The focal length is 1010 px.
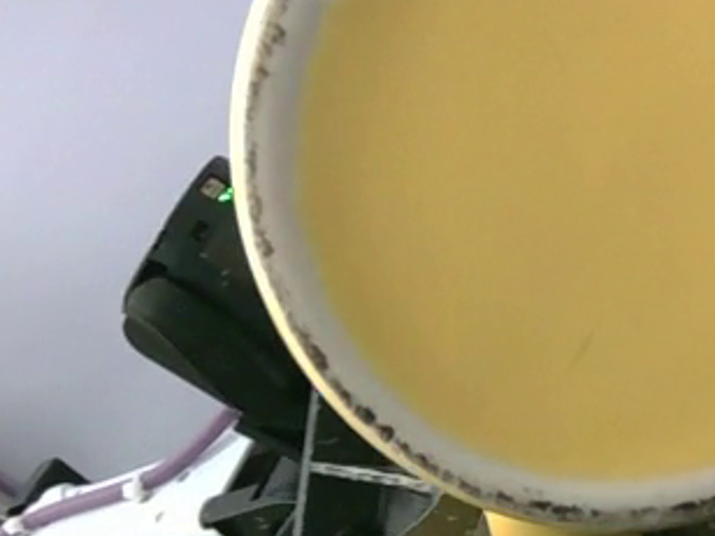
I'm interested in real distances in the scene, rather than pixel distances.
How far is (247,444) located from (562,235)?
0.332m

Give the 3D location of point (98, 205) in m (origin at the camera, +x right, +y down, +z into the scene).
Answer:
(-0.175, -0.042, 0.769)

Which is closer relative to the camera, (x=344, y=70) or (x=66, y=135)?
(x=344, y=70)

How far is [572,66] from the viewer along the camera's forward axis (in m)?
0.070

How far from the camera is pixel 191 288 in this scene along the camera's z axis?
30.5 centimetres

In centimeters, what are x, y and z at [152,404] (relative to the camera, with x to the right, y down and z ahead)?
(-15.0, 10.6, 81.0)

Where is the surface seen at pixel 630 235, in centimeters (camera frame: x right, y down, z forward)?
(2.0, -0.2, 7.1)

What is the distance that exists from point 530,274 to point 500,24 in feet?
0.059

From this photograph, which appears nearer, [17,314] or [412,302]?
[412,302]

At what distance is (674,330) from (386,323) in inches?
0.84

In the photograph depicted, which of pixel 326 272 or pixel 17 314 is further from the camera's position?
pixel 17 314

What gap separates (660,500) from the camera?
0.073 m

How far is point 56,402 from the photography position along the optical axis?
0.820 m

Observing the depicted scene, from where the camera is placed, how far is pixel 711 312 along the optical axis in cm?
7.0

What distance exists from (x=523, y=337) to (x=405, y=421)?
11 millimetres

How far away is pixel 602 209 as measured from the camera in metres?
0.071

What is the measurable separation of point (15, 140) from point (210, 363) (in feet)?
1.633

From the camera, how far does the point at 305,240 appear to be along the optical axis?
0.076 m

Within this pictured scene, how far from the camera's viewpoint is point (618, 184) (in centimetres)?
7.1

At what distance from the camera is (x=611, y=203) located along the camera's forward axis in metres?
0.071
